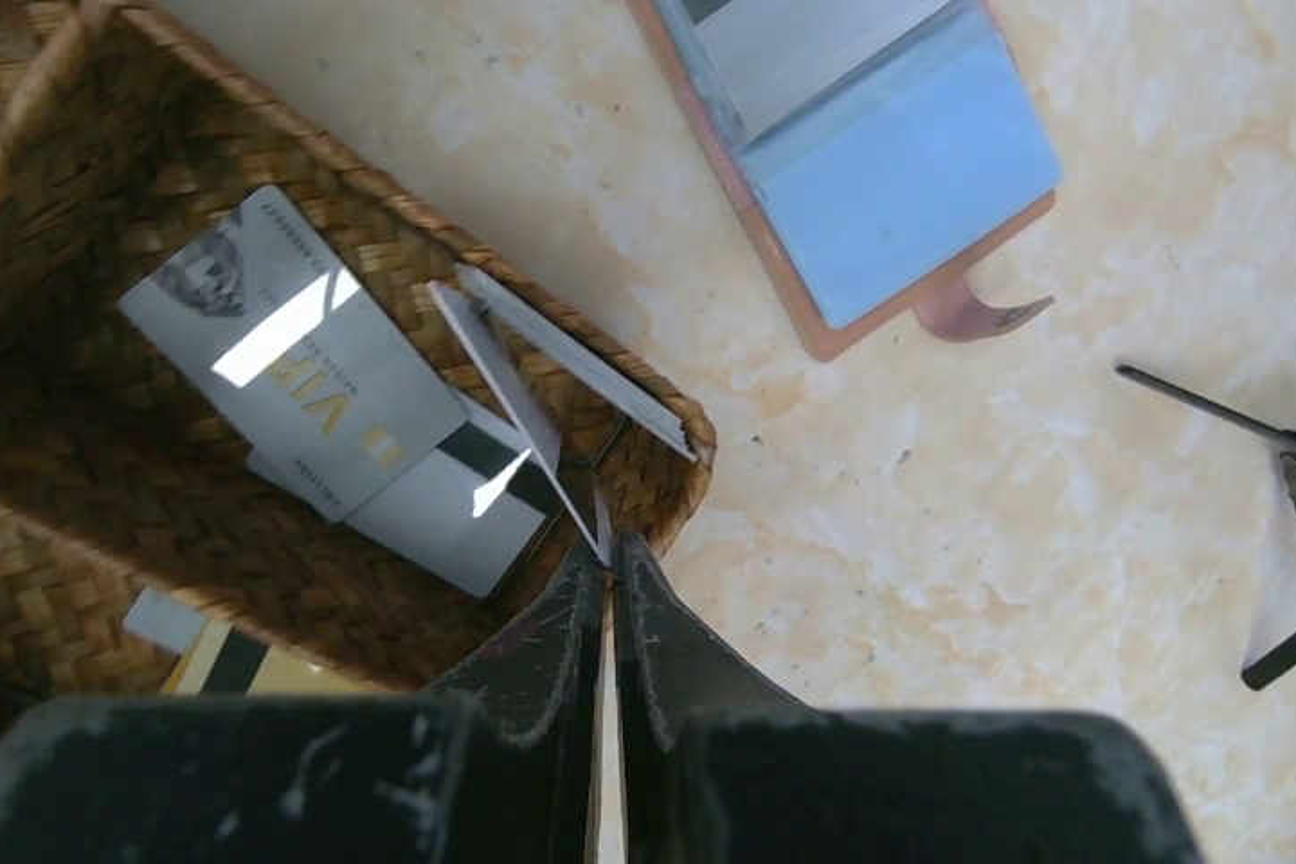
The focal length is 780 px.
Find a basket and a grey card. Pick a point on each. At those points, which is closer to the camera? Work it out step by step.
Basket: at (56, 445), depth ≈ 17.9 cm
Grey card: at (258, 314), depth ≈ 21.9 cm
Comparison: 17.9 < 21.9
Closer: basket
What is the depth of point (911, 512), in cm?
29.5
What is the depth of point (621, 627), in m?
0.099
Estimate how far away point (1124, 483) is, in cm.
31.7
